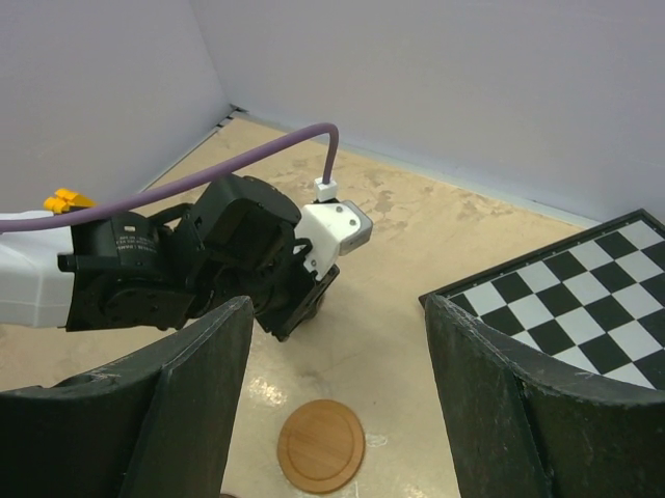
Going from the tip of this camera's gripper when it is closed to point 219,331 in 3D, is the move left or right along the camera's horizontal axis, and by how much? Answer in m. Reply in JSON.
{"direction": "left", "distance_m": 0.031}

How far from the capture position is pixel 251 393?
465mm

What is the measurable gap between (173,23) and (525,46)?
0.594 meters

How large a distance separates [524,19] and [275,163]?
42.9 cm

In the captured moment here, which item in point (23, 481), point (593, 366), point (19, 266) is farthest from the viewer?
point (593, 366)

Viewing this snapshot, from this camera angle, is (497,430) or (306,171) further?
(306,171)

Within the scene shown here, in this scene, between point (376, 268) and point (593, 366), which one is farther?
point (376, 268)

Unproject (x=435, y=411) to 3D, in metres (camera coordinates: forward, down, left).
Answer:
(0.423, 0.162, -0.099)

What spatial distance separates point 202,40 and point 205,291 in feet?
2.160

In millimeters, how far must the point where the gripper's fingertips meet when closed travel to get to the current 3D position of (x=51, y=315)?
200

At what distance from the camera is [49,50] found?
1.911 feet

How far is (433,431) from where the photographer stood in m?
0.412

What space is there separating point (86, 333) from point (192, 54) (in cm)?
53.8

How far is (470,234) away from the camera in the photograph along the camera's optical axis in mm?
556

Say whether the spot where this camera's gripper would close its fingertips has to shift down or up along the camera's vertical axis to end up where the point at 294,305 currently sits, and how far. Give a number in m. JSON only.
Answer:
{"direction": "down", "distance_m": 0.031}

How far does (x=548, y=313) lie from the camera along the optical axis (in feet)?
1.469

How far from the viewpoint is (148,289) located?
26.6cm

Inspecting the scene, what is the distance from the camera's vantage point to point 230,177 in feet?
0.955

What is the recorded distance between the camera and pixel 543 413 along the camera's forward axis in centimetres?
6.3

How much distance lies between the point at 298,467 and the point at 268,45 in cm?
64.1

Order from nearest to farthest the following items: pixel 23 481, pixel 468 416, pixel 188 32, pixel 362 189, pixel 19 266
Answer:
pixel 23 481 < pixel 468 416 < pixel 19 266 < pixel 362 189 < pixel 188 32

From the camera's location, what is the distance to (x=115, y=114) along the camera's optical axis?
69.2 centimetres

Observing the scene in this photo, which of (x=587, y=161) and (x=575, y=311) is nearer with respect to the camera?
(x=575, y=311)

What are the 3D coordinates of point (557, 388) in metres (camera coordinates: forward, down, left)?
(0.064, 0.021, -0.034)

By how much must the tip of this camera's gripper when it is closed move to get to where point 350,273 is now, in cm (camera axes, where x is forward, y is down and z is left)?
(39.8, 0.6, -1.5)

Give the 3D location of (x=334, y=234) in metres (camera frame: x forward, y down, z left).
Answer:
(0.364, -0.018, 0.006)
